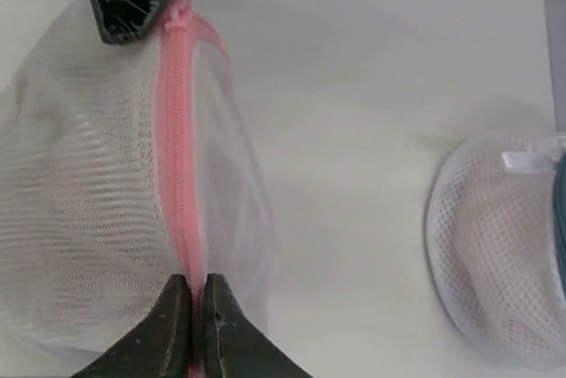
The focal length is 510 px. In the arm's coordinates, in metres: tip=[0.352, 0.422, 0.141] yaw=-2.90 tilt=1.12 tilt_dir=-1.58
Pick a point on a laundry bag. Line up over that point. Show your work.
Laundry bag: pixel (526, 211)
Spot straight below the gripper: (92, 302)
Gap right in the image ~ 0.224 m
Gap up in the image ~ 0.052 m
Image right, in the arm's axes = (cos(yaw), sin(yaw)) = (cos(-2.90), sin(-2.90)) = (-0.971, -0.239)
Image up, in the arm's axes = (-sin(yaw), cos(yaw)) = (0.239, -0.971)
Move = gap right * image right + gap up * image up = 0.224 * (-0.971, -0.239) + 0.052 * (0.239, -0.971) = (-0.205, -0.104) m
New position = tip + move = (0.352, 0.422) + (-0.205, -0.104) = (0.147, 0.318) m
Distance to move = sqrt((-0.205)**2 + (-0.104)**2) = 0.230 m
Lined up to begin with (within 0.02 m)? 0.230 >= 0.02, so no
